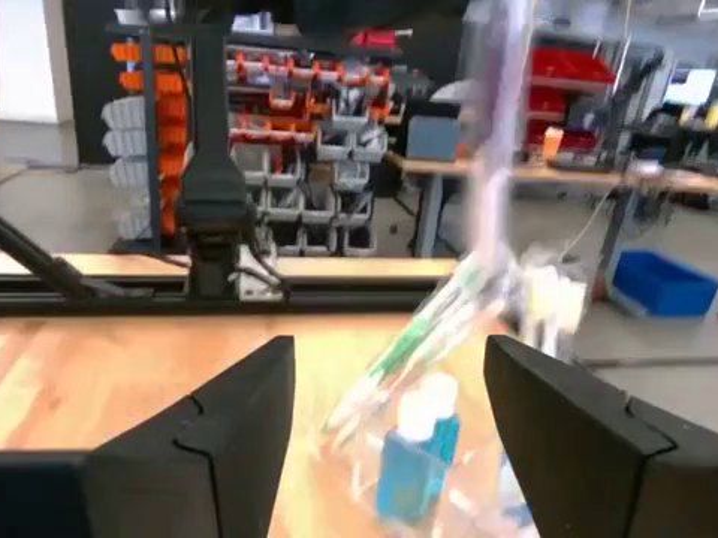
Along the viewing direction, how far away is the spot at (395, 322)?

about 1.9 ft

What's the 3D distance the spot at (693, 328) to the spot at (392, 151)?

about 6.5 ft

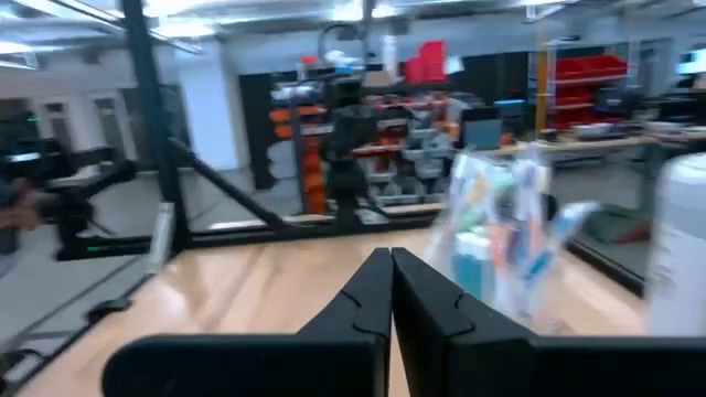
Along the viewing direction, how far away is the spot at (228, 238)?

about 2.4 ft

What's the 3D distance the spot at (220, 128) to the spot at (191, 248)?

about 13.5 ft

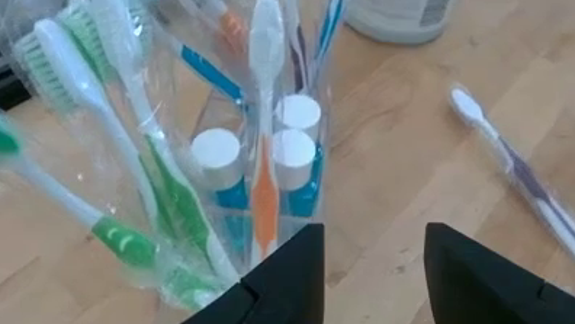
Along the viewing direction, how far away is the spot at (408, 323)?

about 0.9 ft

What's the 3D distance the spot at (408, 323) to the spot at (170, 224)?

about 0.5 ft

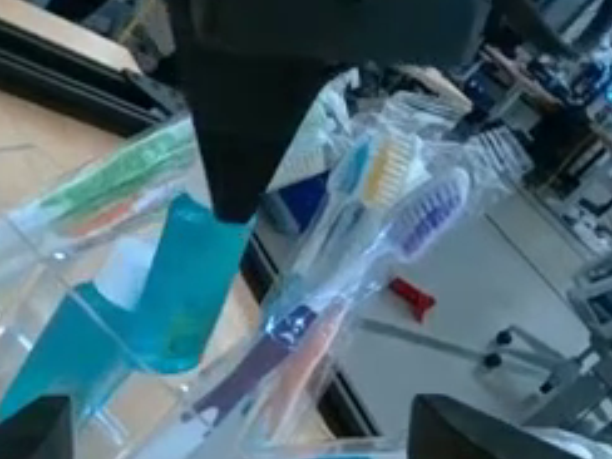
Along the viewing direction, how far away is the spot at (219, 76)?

about 0.7 ft

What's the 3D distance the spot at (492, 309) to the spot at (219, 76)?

about 13.5 ft

